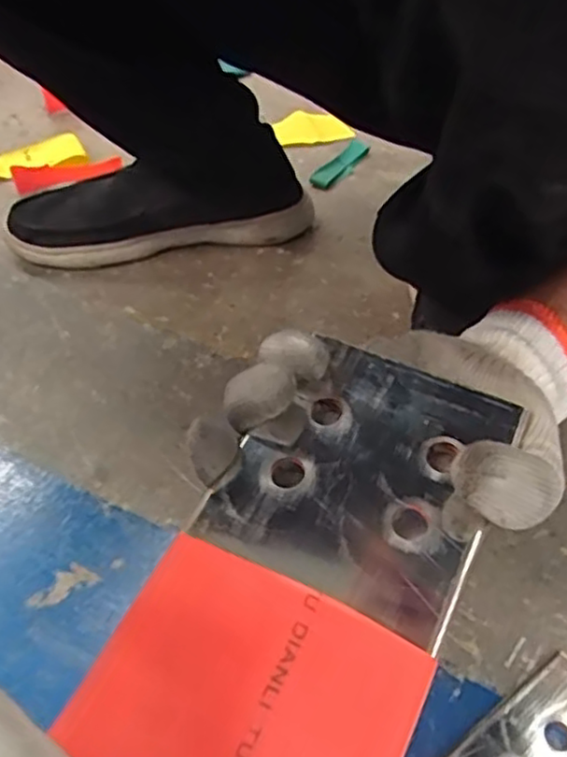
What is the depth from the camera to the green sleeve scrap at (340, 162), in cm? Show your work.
Edges: (313, 187), (365, 144)
True size parallel to the image plane ~ 7.2 cm
Size in pixels = sqrt((365 - 313)**2 + (187 - 144)**2) = 67 px
Focal length ~ 680 px
Distance = focal length * true size / size in pixels = 680 * 7.2 / 67 = 73.1 cm
